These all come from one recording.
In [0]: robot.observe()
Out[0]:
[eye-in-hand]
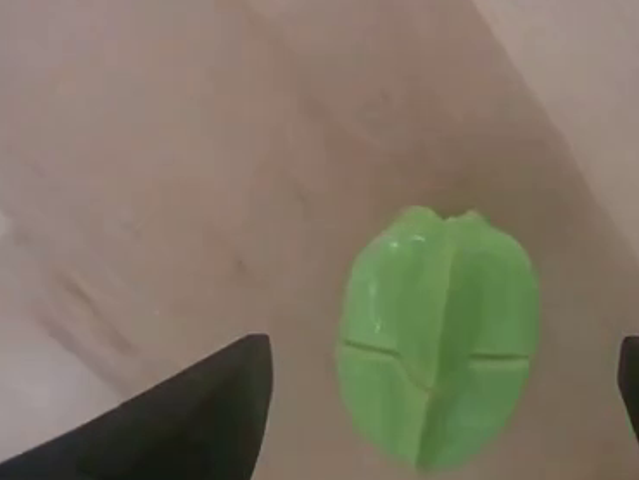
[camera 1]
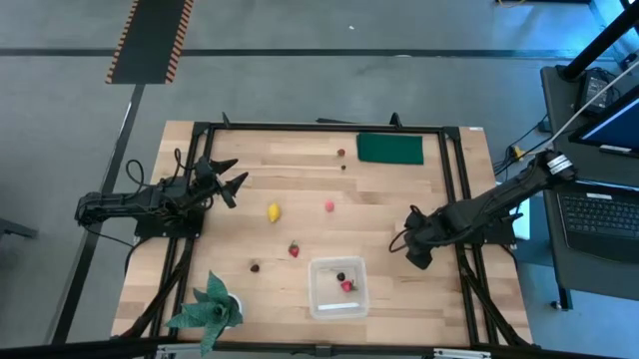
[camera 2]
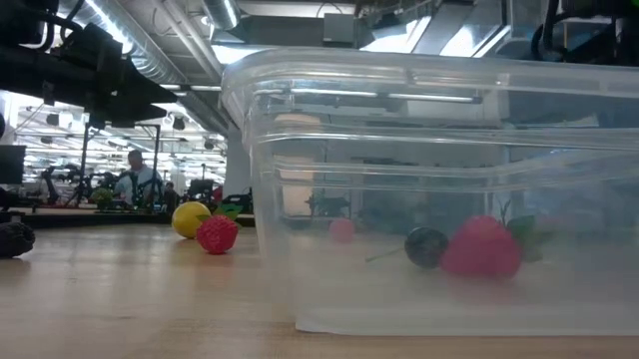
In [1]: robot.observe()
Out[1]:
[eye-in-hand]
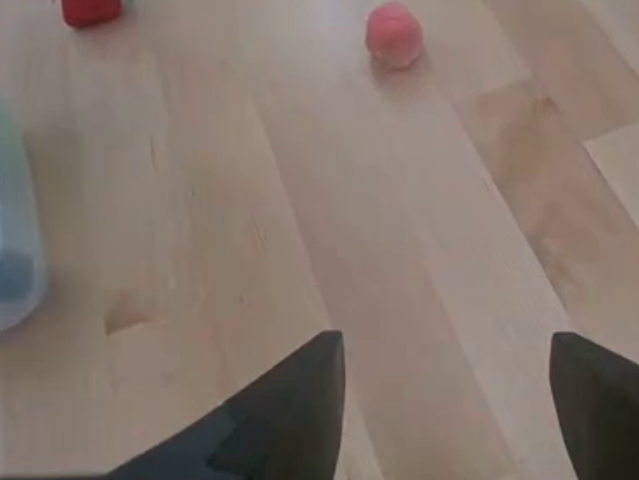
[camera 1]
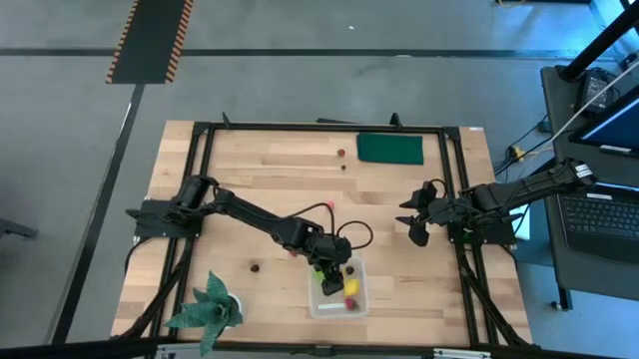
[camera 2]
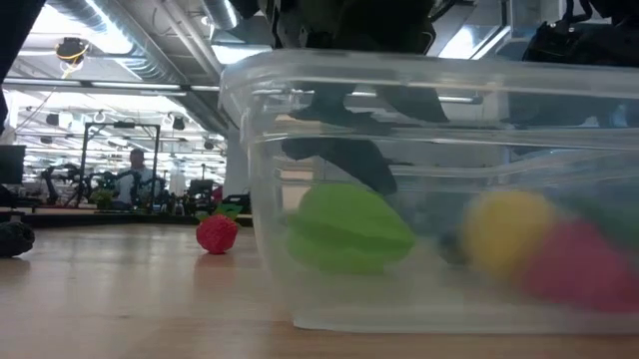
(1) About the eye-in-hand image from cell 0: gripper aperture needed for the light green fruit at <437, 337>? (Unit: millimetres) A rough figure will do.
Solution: Around 49 mm, I'd say.
